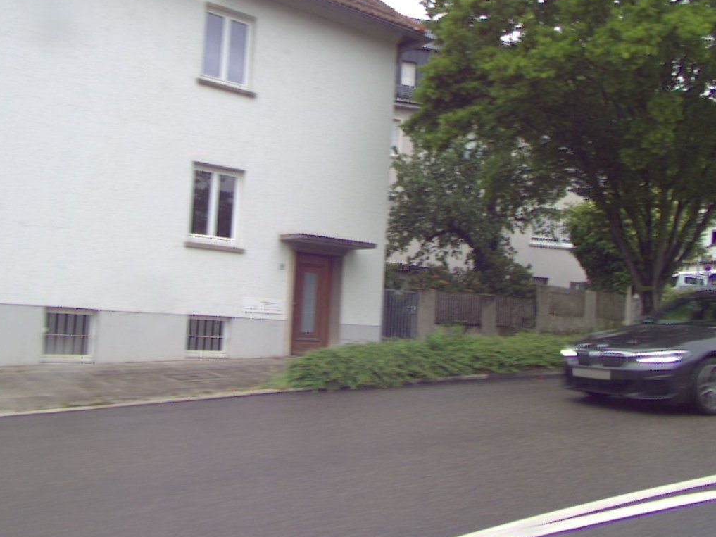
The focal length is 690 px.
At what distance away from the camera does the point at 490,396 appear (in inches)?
373

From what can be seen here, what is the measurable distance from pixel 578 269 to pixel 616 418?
23.7 metres

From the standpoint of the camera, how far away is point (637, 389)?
10.0 m

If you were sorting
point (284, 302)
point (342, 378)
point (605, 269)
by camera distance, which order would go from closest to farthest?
point (342, 378) < point (284, 302) < point (605, 269)

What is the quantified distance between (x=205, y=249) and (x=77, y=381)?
14.2 feet

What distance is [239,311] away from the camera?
1364 cm

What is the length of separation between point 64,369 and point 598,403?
25.2 feet

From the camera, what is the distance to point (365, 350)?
36.8ft

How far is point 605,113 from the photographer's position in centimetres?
1541

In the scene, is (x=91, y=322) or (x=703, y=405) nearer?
(x=703, y=405)

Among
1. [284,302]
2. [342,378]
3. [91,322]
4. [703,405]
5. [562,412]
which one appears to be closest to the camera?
[562,412]

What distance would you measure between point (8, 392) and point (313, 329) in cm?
746

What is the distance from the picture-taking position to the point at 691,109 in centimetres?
1607

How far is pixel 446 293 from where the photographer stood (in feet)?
58.9

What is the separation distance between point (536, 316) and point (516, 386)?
10688 mm

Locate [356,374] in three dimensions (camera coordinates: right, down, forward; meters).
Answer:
(-0.05, 1.58, 10.81)

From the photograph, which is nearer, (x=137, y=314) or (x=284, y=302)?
(x=137, y=314)

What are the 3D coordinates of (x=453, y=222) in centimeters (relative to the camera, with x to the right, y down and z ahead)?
(283, -136, 2187)

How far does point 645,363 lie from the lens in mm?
9245

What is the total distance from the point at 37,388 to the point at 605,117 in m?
13.4

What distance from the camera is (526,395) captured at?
965 cm

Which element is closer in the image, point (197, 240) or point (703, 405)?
point (703, 405)

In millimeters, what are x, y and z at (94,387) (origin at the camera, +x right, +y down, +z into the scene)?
(-3536, 1538, 8922)
